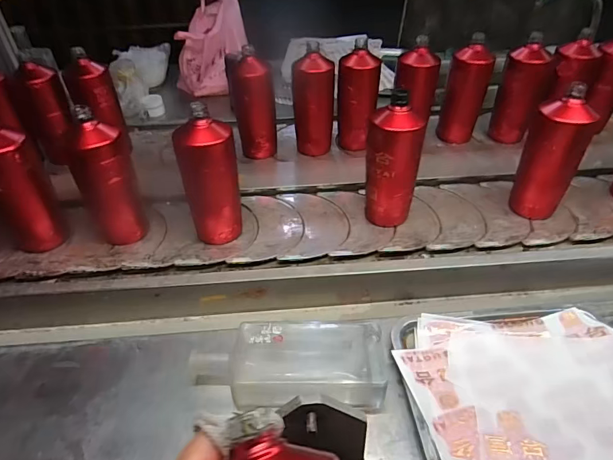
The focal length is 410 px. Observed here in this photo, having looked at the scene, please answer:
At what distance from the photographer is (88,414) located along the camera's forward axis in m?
0.466

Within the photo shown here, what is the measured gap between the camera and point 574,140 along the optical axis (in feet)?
1.948

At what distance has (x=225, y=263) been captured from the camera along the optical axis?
24.31 inches

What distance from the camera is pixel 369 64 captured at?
2.573ft

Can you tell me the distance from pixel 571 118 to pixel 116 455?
0.723 meters

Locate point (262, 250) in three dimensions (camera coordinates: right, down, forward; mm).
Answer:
(-68, 32, 637)

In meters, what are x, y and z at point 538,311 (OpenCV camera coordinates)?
(0.316, 0.111, 0.556)

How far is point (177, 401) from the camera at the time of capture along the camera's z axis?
476mm

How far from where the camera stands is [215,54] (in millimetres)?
1138

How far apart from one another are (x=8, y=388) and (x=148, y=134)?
0.639 meters

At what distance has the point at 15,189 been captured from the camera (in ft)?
1.964

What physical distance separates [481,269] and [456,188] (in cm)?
22.1

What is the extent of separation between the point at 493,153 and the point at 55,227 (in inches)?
32.72

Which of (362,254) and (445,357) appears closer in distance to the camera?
(445,357)

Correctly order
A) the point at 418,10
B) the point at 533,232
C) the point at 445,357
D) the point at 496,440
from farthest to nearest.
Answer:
1. the point at 418,10
2. the point at 533,232
3. the point at 445,357
4. the point at 496,440

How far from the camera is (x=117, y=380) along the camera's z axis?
1.641 ft

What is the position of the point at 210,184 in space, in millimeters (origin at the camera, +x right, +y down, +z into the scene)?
(-140, -66, 596)

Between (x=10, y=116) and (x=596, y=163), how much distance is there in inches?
45.86

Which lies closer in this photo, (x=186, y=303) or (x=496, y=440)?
(x=496, y=440)

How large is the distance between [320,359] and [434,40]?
125.7 cm

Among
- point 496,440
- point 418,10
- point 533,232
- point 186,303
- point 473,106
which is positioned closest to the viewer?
point 496,440

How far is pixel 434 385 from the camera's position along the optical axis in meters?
0.474
